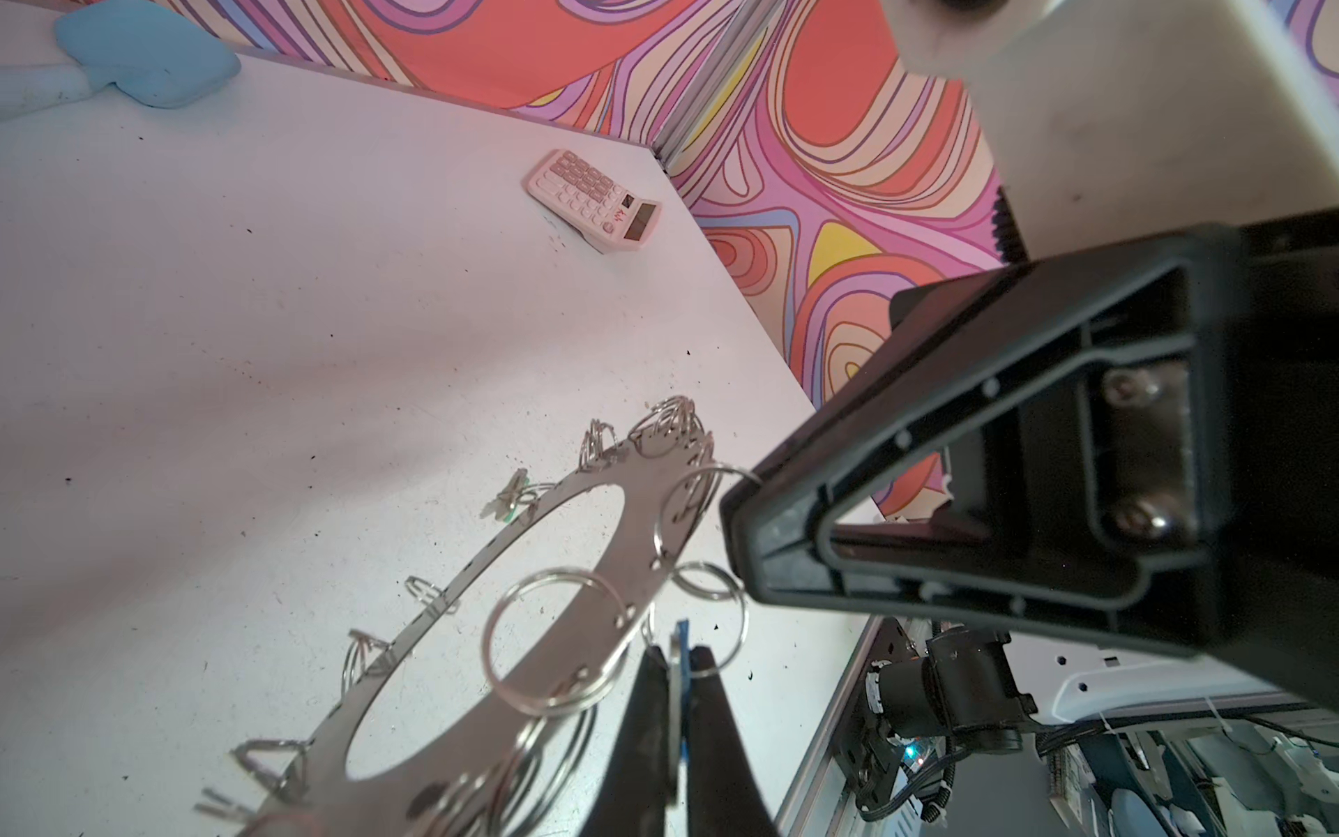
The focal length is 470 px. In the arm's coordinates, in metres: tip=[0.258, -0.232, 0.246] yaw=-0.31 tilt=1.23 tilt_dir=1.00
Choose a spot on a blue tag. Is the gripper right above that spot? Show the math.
Blue tag: at (678, 642)
Spot straight below the gripper: (394, 768)
Gap right in the image ≈ -0.001 m
Gap up in the image ≈ 0.006 m
Image right, in the arm's axes = (cos(yaw), sin(yaw)) = (cos(-0.31), sin(-0.31)) = (0.952, -0.305)
Image up, in the arm's axes = (-sin(yaw), cos(yaw)) = (0.305, 0.952)
Move = gap right × image right + gap up × image up = -0.001 × (0.952, -0.305) + 0.006 × (0.305, 0.952) = (0.001, 0.006) m
Target = tip + move = (0.258, -0.232) + (0.001, 0.006) = (0.259, -0.226) m
Length of the move = √(0.001² + 0.006²) = 0.006 m
Lined up (within 0.02 m)? 0.006 < 0.02, so yes
